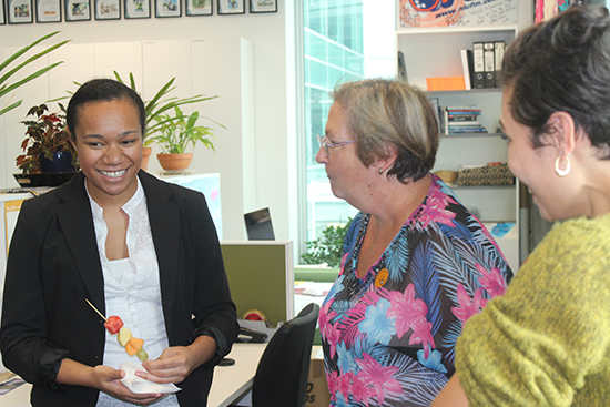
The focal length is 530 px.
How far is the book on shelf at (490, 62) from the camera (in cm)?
422.3
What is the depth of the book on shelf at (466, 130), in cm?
430.5
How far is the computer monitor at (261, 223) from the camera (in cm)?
367.6
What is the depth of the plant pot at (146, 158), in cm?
264.8
